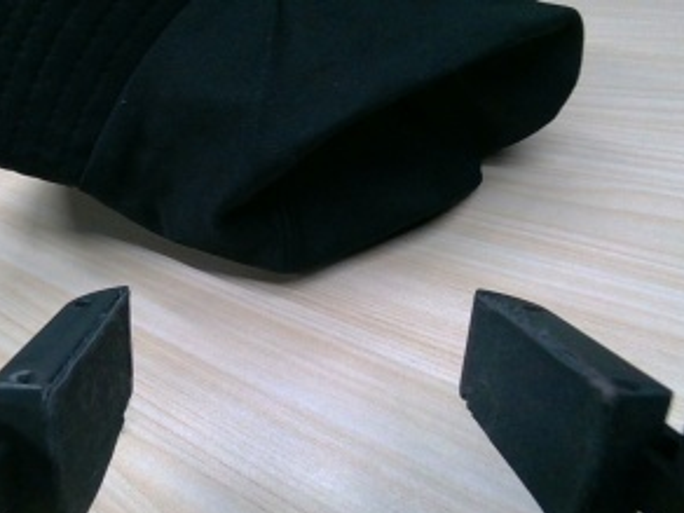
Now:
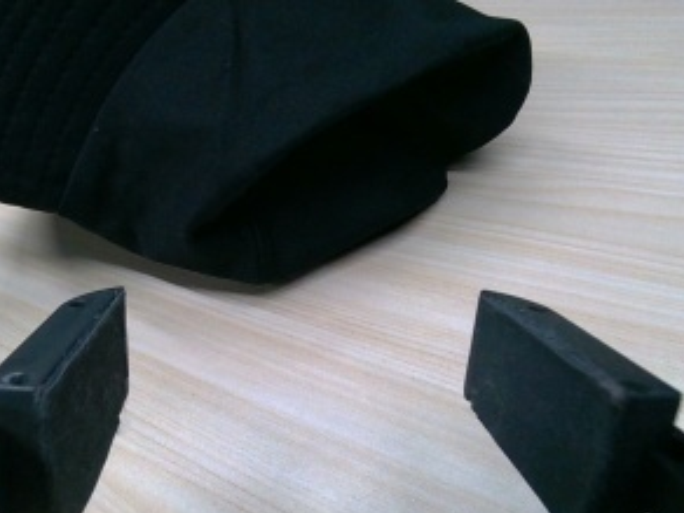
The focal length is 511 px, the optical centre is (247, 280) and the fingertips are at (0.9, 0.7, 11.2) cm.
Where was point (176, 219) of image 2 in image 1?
[204, 200]
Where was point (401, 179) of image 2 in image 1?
[436, 171]
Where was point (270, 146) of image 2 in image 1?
[309, 129]
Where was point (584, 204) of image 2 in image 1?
[624, 208]
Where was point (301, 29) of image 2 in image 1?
[348, 5]
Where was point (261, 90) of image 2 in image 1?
[303, 68]
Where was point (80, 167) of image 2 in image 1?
[104, 140]
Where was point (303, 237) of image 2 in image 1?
[332, 227]
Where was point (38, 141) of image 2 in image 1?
[61, 110]
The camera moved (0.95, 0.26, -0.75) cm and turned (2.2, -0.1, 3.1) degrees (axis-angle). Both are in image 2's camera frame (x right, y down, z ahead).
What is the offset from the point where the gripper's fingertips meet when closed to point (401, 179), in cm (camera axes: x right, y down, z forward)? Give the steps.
Same point in image 1: (436, 171)
Lens distortion: small
With the camera's turn undone = (436, 171) rotated by (-2.2, 0.1, -3.1) degrees = (430, 181)
Shift in x = 430 - 401 = 29 px
Pixels from centre = 430 - 247 = 183 px
Depth = (focal length * move right - pixels from centre * move ahead) / shift = (511 * 0.95 - 183 * (-0.75)) / 29 = (485.45 - (-137.25)) / 29 = 622.7 / 29 = 21.5 cm
Right of the camera = (x - centre x) * depth / focal length = (401 - 247) * 21.5 / 511 = 6.5 cm
Down from the camera = (y - centre y) * depth / focal length = (179 - 280) * 21.5 / 511 = -4.2 cm
Offset = (right, down, depth) - fingertips = (6.5, -4.2, 21.5) - (0.9, 0.7, 11.2) = (5.6, -4.9, 10.3) cm
Between the fingers? no
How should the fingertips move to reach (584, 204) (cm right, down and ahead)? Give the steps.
Same point in image 1: (624, 208)
Lens distortion: small
With the camera's turn undone = (624, 208) rotated by (-2.2, 0.1, -3.1) degrees = (619, 208)
Shift in x = 619 - 584 = 35 px
Pixels from centre = 619 - 247 = 372 px
Depth = (focal length * move right - pixels from centre * move ahead) / shift = (511 * 0.95 - 372 * (-0.75)) / 35 = (485.45 - (-279)) / 35 = 764.45 / 35 = 21.8 cm
Right of the camera = (x - centre x) * depth / focal length = (584 - 247) * 21.8 / 511 = 14.4 cm
Down from the camera = (y - centre y) * depth / focal length = (204 - 280) * 21.8 / 511 = -3.2 cm
Offset = (right, down, depth) - fingertips = (14.4, -3.2, 21.8) - (0.9, 0.7, 11.2) = (13.5, -3.9, 10.6) cm
Between the fingers? no
